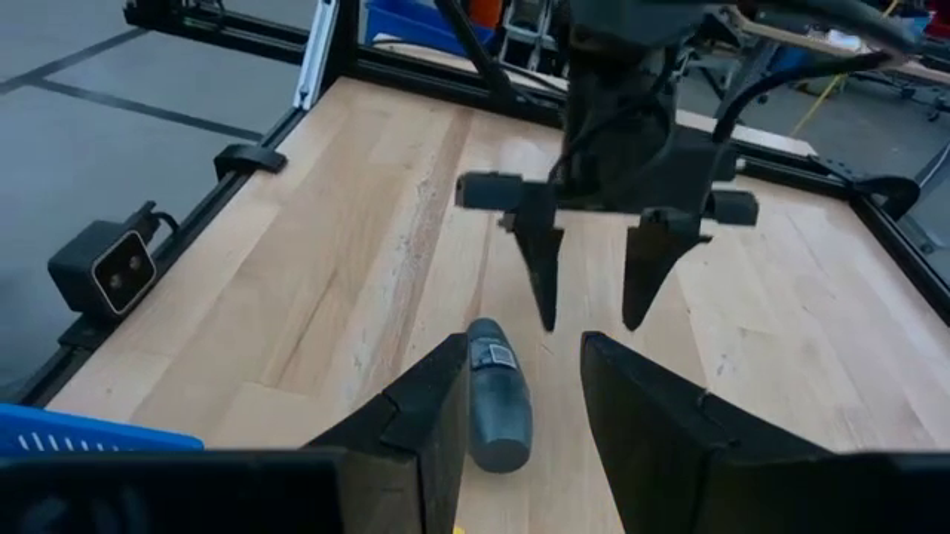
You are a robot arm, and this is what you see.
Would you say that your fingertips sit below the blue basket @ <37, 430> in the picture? no
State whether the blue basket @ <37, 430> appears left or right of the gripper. left
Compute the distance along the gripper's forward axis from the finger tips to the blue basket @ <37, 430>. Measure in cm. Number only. 7.4
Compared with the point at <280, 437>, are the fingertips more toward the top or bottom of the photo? top
